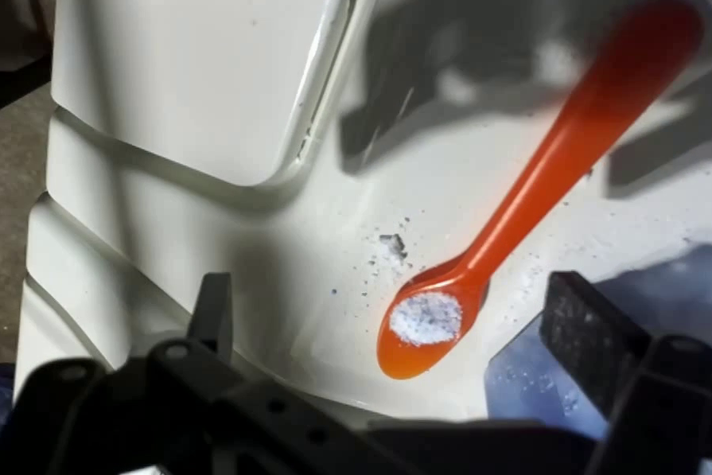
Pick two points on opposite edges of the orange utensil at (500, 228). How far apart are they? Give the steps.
Real size ≈ 16.0 cm
Edge pixels: (383, 371), (686, 4)
Size in pixels = √((686 − 383)² + (371 − 4)²) = 476 px
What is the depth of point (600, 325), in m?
0.13
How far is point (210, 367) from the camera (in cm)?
10.9
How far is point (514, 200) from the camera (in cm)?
19.0
